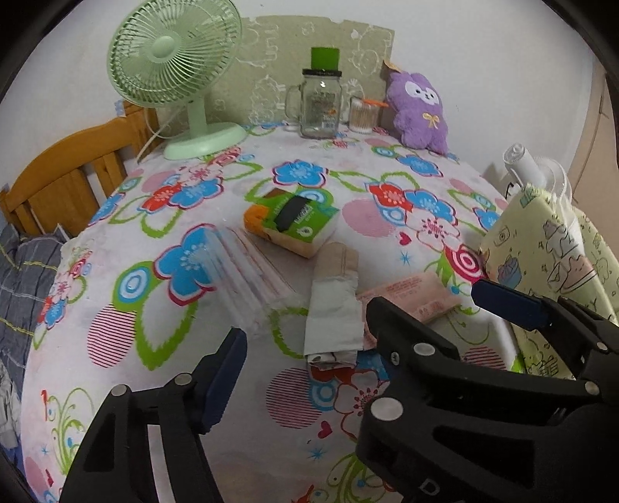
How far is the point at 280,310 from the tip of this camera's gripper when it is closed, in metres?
0.04

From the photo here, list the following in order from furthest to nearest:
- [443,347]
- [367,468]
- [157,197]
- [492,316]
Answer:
[157,197] > [492,316] > [367,468] > [443,347]

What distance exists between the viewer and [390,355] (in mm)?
73

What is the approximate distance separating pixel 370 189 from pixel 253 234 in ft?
0.52

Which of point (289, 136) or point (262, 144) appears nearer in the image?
point (262, 144)

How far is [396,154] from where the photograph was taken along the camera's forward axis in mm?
379

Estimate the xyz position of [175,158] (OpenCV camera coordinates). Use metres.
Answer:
(-0.246, -0.201, 0.344)

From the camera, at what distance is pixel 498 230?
0.17m

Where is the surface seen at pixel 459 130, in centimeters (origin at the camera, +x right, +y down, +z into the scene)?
(43.7, -41.6, 51.8)

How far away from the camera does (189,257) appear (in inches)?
7.58

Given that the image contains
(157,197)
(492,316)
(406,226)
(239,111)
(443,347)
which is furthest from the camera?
(239,111)

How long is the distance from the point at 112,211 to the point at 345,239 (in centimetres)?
32.3

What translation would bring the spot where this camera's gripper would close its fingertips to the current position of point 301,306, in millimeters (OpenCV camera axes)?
(-7, -9, 36)

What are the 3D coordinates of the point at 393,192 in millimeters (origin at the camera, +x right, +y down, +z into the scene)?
(102, -98, 278)

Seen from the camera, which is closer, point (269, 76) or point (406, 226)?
point (406, 226)

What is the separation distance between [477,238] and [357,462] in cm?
26.3

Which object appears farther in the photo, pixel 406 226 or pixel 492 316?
pixel 406 226

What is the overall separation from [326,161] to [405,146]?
8.56 inches

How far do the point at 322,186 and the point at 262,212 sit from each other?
0.11 m

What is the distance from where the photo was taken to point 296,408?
0.395ft

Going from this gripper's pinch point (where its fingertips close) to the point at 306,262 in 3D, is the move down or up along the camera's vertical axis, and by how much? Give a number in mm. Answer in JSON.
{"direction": "up", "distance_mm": 42}

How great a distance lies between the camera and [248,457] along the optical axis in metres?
0.10

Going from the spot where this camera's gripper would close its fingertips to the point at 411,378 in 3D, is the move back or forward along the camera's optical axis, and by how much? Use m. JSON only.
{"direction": "back", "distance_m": 0.074}

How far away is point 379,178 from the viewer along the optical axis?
0.30m

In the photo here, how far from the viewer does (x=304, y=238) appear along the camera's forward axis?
0.595 ft

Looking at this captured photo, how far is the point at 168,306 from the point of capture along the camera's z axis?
158 millimetres

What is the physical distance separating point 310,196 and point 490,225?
248mm
